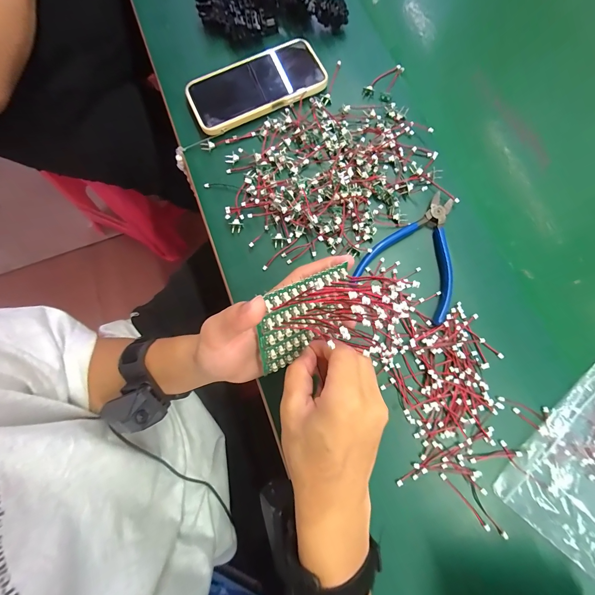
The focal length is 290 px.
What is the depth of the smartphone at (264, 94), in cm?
36.4
